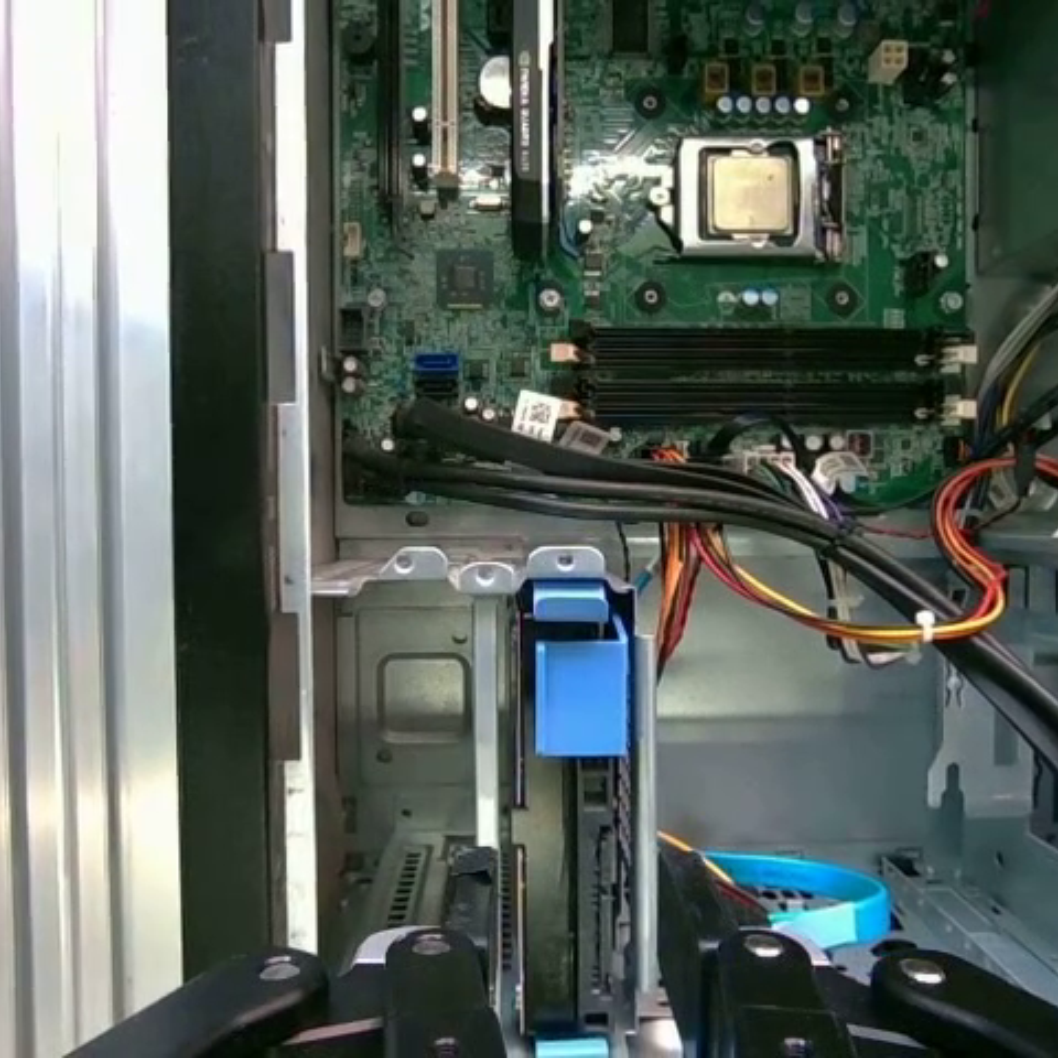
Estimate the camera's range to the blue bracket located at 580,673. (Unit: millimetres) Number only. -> 197
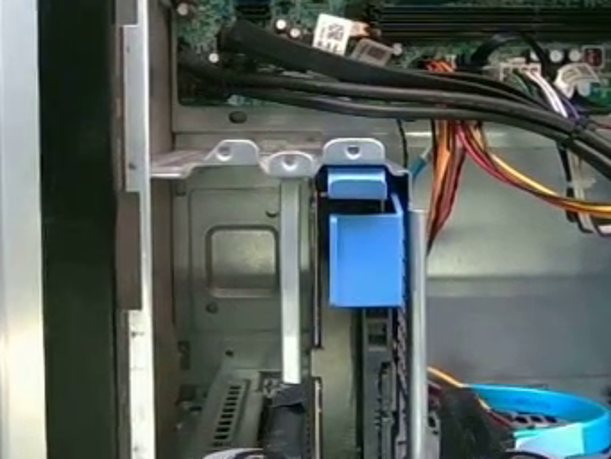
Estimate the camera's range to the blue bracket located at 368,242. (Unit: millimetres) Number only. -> 200
